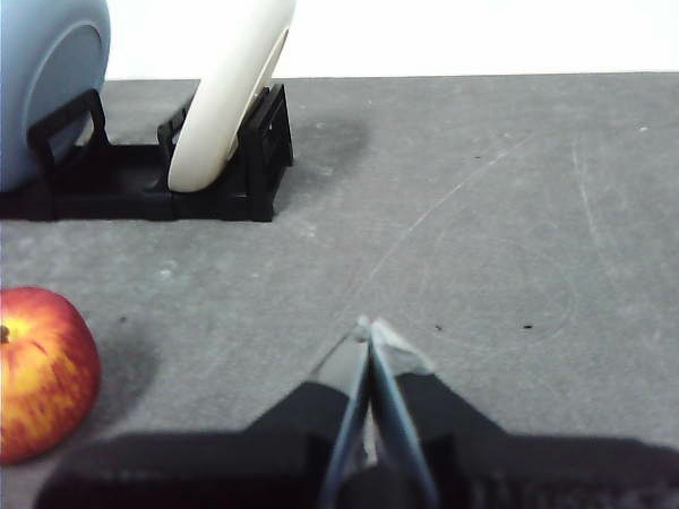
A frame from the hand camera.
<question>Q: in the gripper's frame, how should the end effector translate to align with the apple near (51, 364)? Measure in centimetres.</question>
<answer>Left: 13.8 centimeters, down: 6.0 centimeters.</answer>
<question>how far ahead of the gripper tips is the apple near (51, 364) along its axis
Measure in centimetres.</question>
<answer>7.2 centimeters.</answer>
